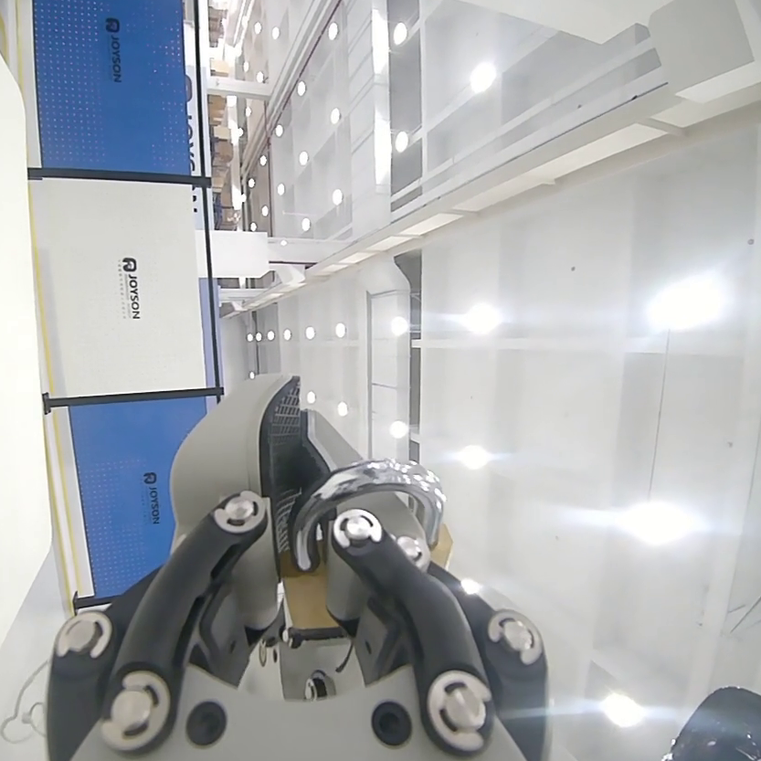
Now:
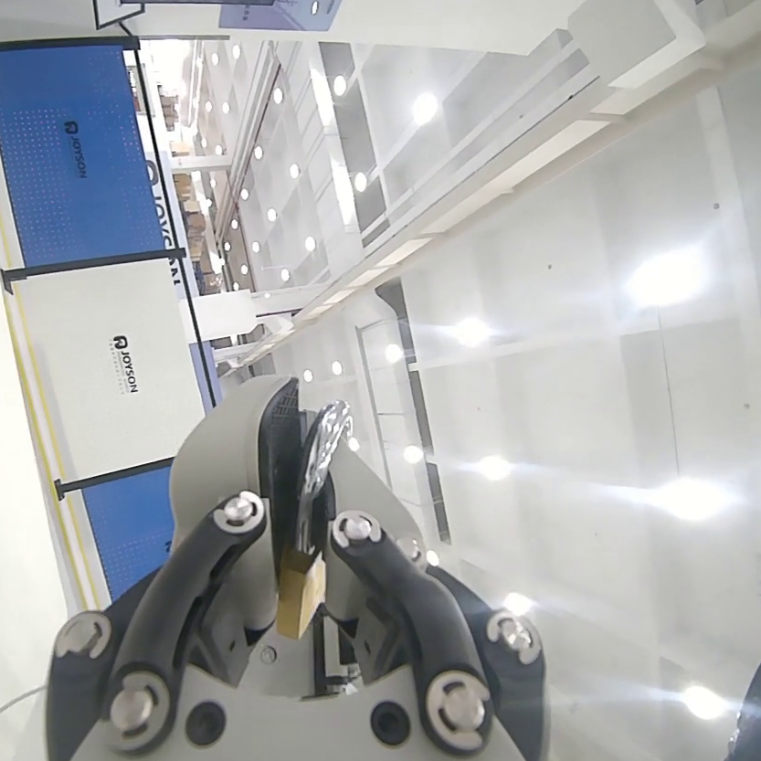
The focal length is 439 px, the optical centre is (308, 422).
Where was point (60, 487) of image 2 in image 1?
[48, 401]
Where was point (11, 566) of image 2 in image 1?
[5, 486]
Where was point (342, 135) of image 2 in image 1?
[391, 87]
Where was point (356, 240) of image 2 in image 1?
[385, 202]
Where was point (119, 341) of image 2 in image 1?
[128, 263]
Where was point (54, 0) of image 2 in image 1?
out of view
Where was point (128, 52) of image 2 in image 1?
out of view
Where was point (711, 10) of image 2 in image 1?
out of view
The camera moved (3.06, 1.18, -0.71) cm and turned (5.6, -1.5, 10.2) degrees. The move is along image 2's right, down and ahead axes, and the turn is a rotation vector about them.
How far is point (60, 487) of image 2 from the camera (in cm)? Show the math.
Match in image 1: (48, 401)
Lens distortion: small
Without the rotation = (48, 401) rotated by (-5.6, 1.5, -10.2) degrees = (66, 489)
Shift in x = 66 − 60 = 6 px, too small to triangulate
Depth ≈ 231.1 cm
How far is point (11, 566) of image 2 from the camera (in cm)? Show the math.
Match in image 1: (5, 486)
Lens distortion: too large to triangulate
Depth ≈ 44.7 cm
